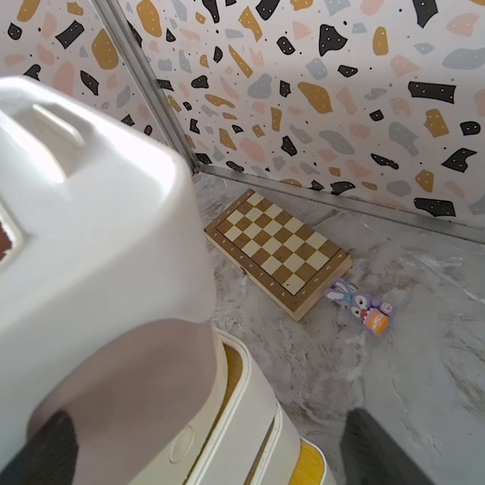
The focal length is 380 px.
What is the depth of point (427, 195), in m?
0.582
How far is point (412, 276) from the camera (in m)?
0.538
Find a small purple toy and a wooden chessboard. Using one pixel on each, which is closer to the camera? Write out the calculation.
Small purple toy: pixel (371, 310), depth ≈ 49.0 cm
Wooden chessboard: pixel (283, 254), depth ≈ 60.7 cm
Depths: 49.0 < 60.7
Closer to the camera: small purple toy
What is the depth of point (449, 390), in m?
0.438
